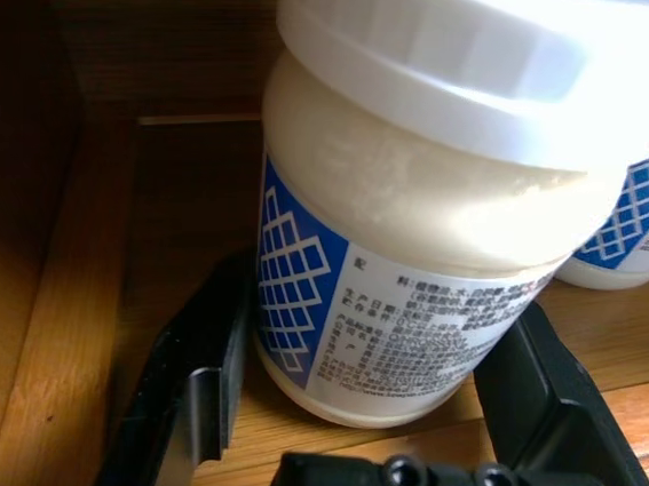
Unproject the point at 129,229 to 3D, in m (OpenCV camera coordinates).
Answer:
(-0.063, -0.005, 0.147)

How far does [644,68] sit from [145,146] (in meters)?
0.17

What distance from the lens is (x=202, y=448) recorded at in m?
0.08

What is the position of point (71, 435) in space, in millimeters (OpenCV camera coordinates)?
(-57, 43, 102)

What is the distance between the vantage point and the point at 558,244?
60 mm

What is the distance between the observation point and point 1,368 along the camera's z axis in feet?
0.34

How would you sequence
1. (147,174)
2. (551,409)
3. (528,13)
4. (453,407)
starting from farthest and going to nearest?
1. (147,174)
2. (453,407)
3. (551,409)
4. (528,13)

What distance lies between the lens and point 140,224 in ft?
0.49

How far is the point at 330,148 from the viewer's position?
0.06m

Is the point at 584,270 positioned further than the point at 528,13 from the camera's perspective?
Yes

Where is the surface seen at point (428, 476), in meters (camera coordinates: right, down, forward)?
(0.014, 0.031, 0.060)

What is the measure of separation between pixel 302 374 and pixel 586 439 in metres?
0.05

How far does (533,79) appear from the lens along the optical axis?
4.6 cm

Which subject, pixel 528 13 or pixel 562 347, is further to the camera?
pixel 562 347

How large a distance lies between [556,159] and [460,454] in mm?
77

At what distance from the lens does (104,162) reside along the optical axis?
0.17 meters

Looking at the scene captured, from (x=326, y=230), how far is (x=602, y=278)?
0.384ft

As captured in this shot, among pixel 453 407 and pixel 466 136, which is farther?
pixel 453 407

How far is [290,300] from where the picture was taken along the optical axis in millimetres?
77

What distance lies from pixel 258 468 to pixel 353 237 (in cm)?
6.5

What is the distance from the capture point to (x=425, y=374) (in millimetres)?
80

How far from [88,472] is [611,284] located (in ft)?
0.50

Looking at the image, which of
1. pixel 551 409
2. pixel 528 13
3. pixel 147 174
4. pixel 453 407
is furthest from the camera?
pixel 147 174
